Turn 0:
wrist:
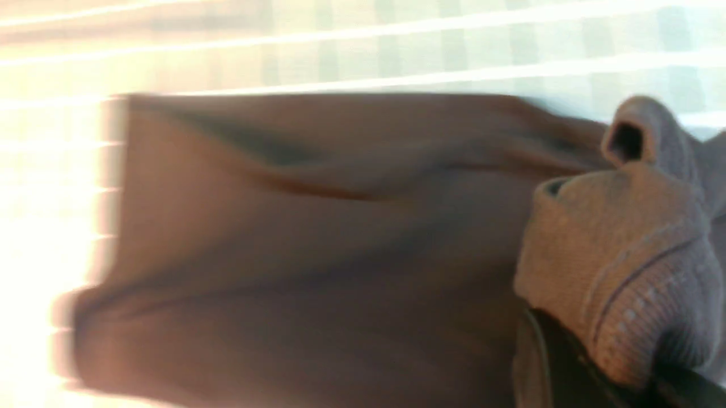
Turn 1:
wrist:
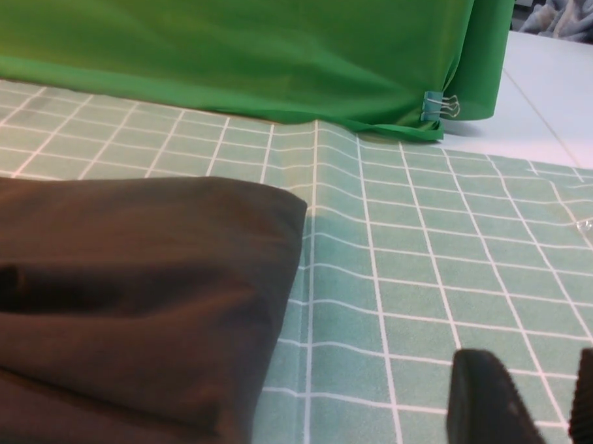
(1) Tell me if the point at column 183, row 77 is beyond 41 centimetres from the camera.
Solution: yes
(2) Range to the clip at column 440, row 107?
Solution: 65.9 centimetres
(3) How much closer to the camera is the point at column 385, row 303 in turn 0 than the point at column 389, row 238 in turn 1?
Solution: 11.3 centimetres
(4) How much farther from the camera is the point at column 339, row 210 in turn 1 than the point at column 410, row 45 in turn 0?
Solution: 11.5 centimetres
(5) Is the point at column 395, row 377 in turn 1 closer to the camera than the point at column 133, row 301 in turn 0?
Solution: yes
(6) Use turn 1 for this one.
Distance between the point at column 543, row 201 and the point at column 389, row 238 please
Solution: 19.7 centimetres
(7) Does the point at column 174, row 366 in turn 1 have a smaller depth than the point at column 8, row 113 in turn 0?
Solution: yes
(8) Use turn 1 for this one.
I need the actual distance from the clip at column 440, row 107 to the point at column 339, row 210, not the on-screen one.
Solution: 24.0 centimetres
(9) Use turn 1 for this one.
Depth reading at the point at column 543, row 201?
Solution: 56.9 centimetres
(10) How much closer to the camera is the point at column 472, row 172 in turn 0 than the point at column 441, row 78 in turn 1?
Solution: 29.6 centimetres
